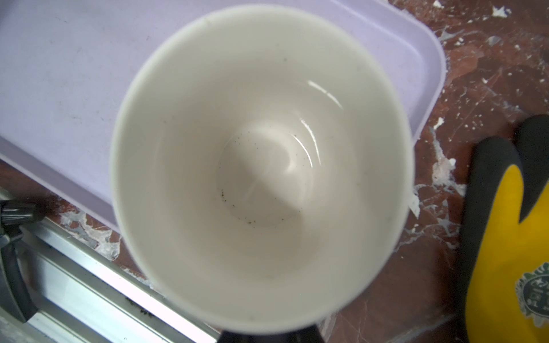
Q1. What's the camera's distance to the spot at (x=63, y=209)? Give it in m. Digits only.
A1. 0.142

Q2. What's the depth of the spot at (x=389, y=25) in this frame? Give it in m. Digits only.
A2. 0.145

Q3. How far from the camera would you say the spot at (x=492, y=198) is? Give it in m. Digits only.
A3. 0.128

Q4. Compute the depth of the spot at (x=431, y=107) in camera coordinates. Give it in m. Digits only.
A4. 0.135

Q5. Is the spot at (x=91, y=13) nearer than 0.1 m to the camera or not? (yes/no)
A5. No

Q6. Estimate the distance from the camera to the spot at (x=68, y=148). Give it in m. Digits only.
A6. 0.141

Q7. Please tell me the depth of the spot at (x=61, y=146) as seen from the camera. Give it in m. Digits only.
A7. 0.141

